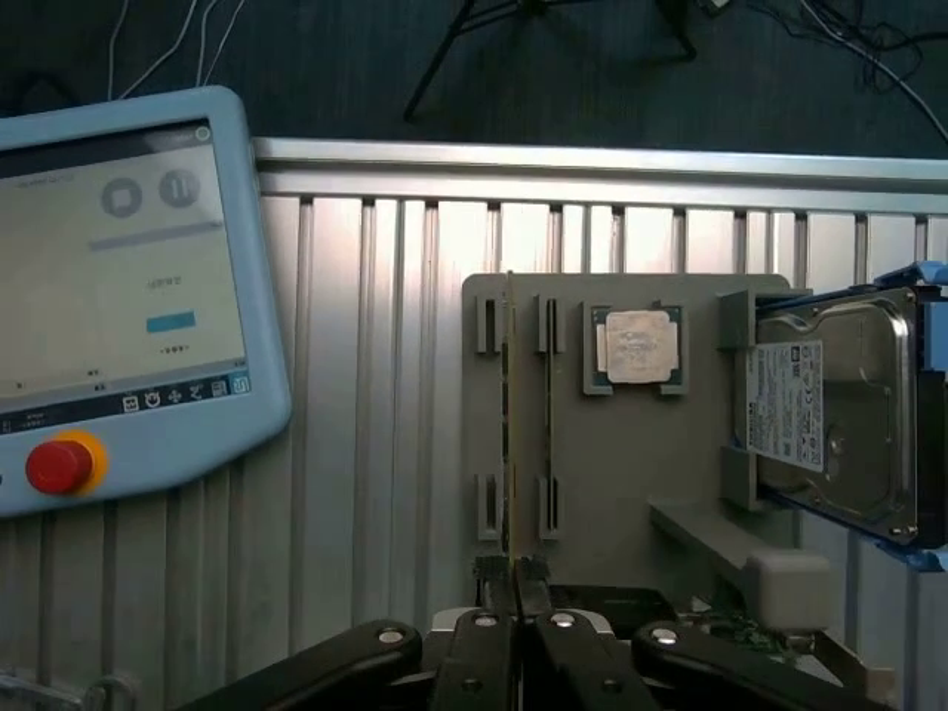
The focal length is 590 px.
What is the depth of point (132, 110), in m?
0.34
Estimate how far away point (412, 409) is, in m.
0.37
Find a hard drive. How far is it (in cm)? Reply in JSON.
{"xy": [845, 381], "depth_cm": 25.2}
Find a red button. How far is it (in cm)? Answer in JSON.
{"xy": [57, 465], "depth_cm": 30.9}
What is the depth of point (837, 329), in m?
0.26
